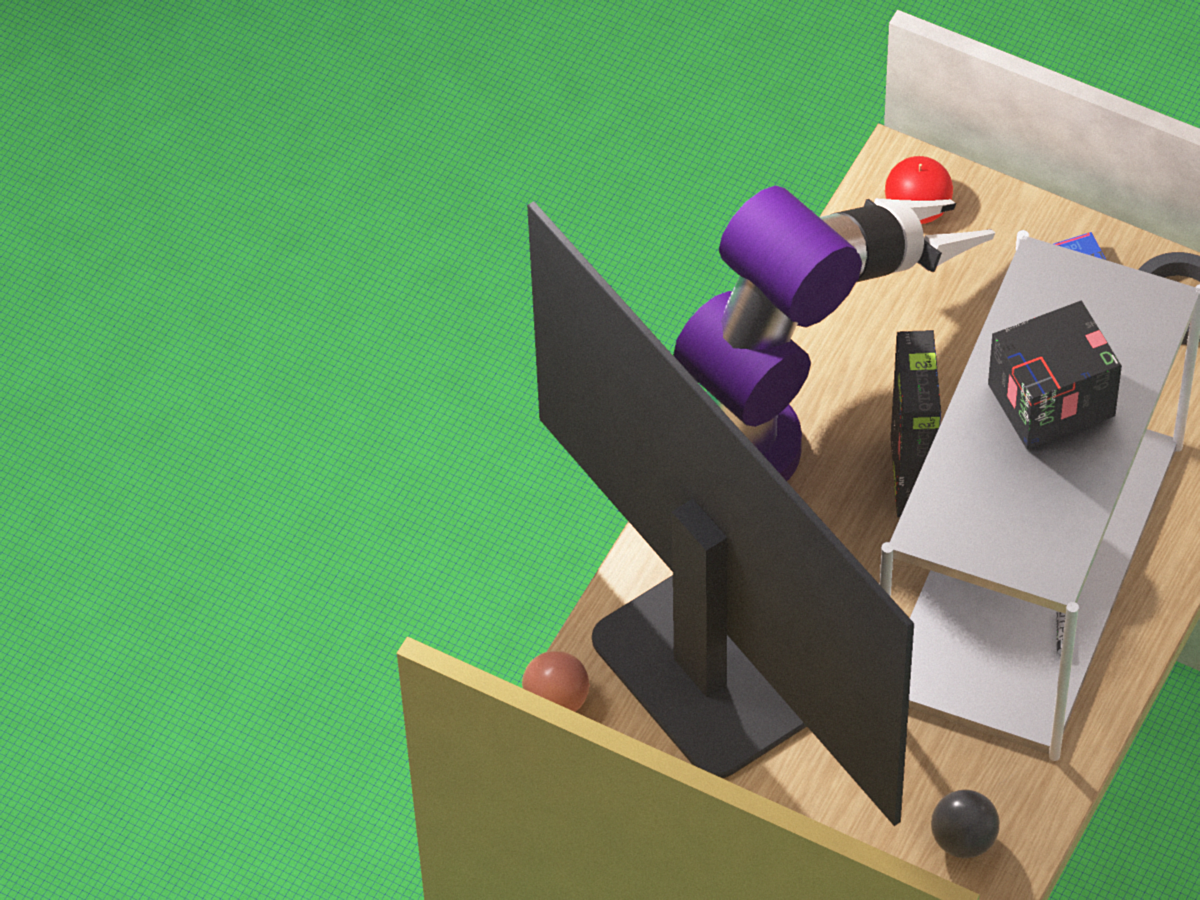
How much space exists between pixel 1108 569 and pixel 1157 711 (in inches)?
37.84

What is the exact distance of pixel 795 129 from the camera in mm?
6028

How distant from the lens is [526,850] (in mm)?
4353

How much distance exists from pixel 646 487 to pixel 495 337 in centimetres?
143.7

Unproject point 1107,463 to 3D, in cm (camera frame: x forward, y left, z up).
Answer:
(434.9, -48.5, -1.3)

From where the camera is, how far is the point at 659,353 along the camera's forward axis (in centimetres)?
421.0

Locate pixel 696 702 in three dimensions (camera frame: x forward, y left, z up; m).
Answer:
(4.521, -0.096, -0.251)

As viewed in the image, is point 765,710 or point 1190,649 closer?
point 765,710

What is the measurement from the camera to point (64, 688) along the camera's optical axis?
5569 millimetres

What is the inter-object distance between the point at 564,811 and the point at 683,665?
33.3 centimetres

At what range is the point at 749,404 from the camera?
14.825 feet

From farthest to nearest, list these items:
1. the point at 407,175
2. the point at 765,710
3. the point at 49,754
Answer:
the point at 407,175
the point at 49,754
the point at 765,710

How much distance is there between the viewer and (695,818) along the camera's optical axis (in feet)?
13.536

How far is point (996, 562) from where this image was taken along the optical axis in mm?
4289

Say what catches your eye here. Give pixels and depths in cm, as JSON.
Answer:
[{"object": "box", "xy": [913, 409], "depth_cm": 449.4}]

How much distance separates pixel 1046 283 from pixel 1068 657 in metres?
0.388

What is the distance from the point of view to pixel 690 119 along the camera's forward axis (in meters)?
6.041

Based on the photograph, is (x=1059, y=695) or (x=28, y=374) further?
(x=28, y=374)
